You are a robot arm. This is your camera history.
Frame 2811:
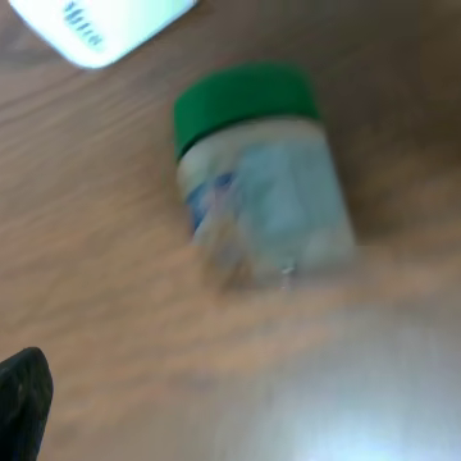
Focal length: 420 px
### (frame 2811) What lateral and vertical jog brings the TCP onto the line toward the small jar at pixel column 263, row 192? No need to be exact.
Right: 0 cm, then up: 2 cm

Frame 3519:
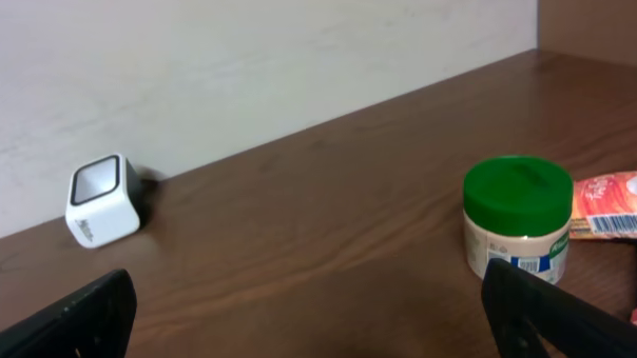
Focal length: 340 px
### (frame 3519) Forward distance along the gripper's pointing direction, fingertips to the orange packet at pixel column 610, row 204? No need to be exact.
Approximately 15 cm

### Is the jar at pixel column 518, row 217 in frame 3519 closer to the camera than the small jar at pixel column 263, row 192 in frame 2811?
No

